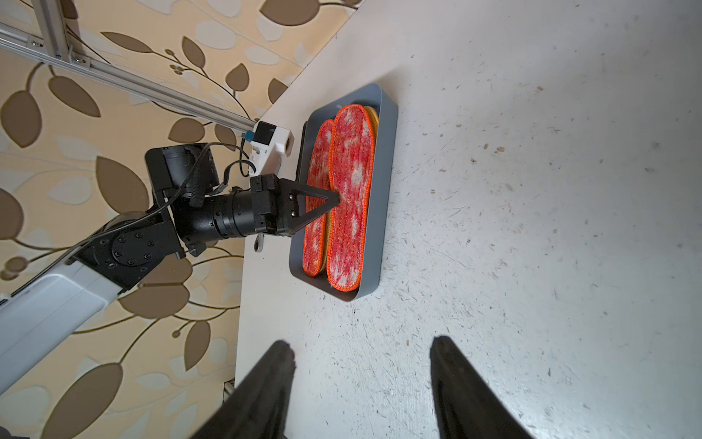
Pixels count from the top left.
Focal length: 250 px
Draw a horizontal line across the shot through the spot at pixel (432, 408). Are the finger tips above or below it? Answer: above
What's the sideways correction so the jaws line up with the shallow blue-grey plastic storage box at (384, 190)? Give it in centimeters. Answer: right: 3.4 cm
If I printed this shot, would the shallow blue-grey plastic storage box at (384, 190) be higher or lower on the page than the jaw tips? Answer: higher
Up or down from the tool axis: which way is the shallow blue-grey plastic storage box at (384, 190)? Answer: down
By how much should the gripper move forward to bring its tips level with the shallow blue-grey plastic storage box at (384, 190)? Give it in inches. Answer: 9.2 in
